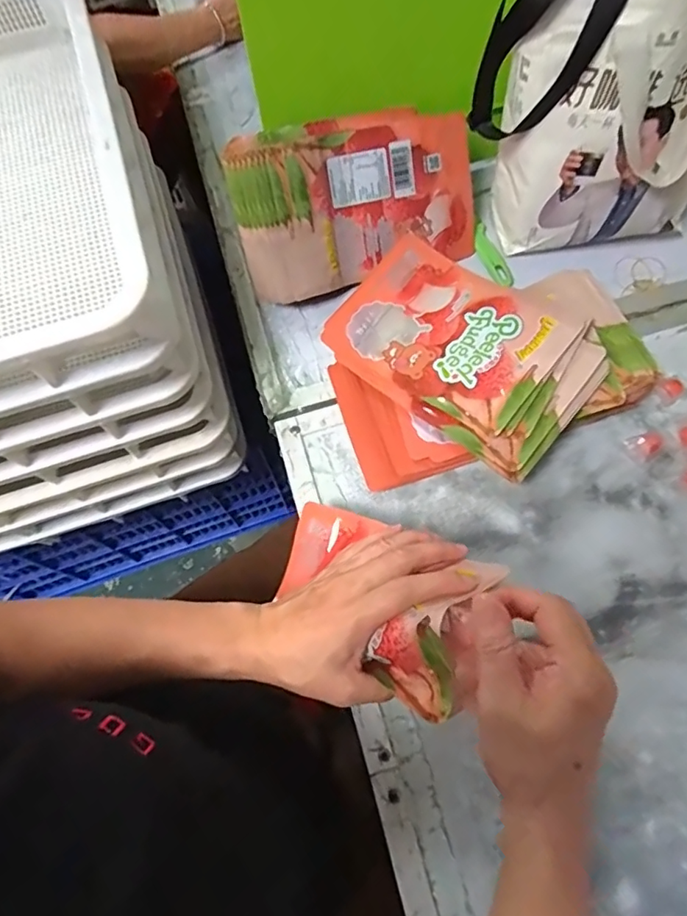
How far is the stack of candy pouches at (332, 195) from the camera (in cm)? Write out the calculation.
Opposite edges: (237, 226), (471, 180)
True size ≈ 27.5 cm
Size in the image = √((471 − 237)² + (226 − 180)²) = 238 px
Focal length ≈ 540 px
Depth = focal length × true size / size in the image = 540 × 27.5 / 238 = 62.4 cm
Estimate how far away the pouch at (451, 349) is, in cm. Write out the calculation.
Opposite edges: (375, 268), (538, 382)
True size ≈ 21.1 cm
Size in the image = √((538 − 375)² + (382 − 268)²) = 199 px
Depth = focal length × true size / size in the image = 540 × 21.1 / 199 = 57.3 cm
